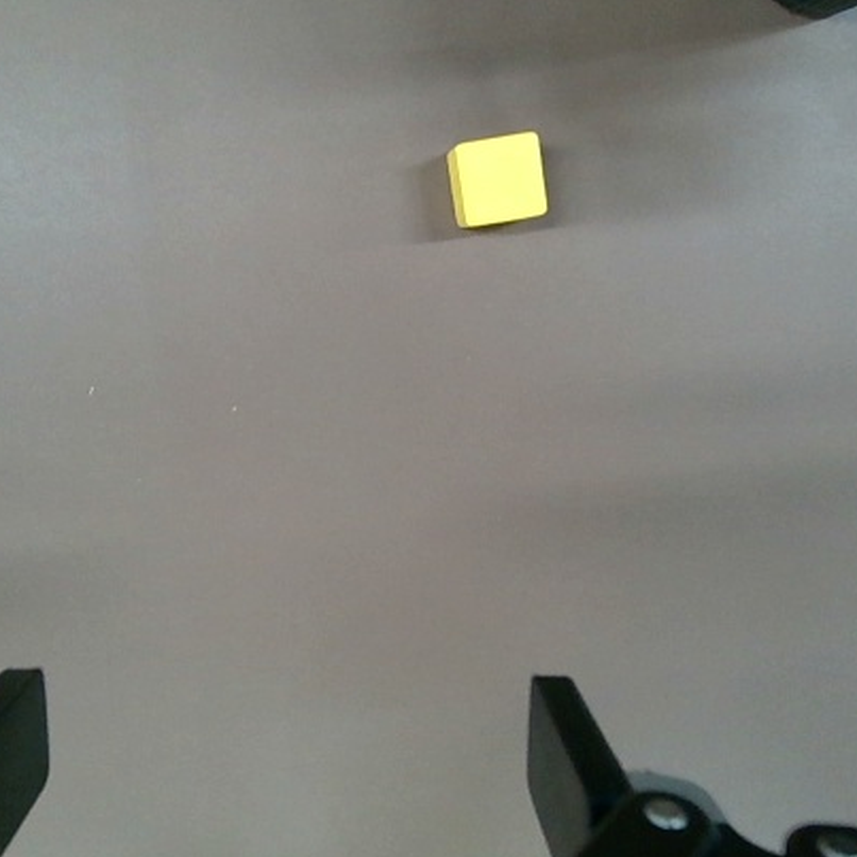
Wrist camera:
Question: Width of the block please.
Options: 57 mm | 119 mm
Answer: 57 mm

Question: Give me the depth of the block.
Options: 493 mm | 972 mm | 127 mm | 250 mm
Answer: 493 mm

